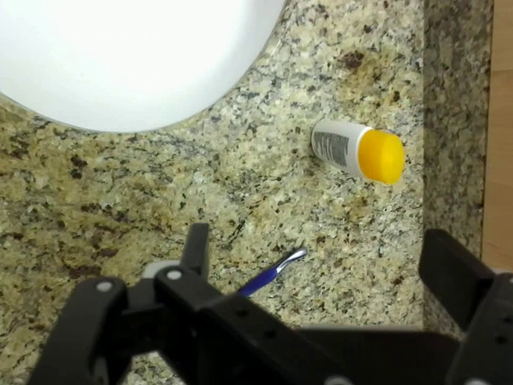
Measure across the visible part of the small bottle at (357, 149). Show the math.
Physical size: about 4.1 cm
Opposite edges: (351, 174), (364, 125)
Size in pixels = sqrt((364 - 351)^2 + (174 - 125)^2) = 51 px
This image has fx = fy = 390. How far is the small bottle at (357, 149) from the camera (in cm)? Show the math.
Depth = focal length * physical size / size in pixels = 390 * 4.1 / 51 = 31.4 cm
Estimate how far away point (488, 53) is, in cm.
32.5
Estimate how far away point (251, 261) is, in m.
0.406
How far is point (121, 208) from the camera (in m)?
0.359
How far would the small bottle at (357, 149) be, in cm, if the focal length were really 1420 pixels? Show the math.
Depth = focal length * physical size / size in pixels = 1420 * 4.1 / 51 = 114.2 cm
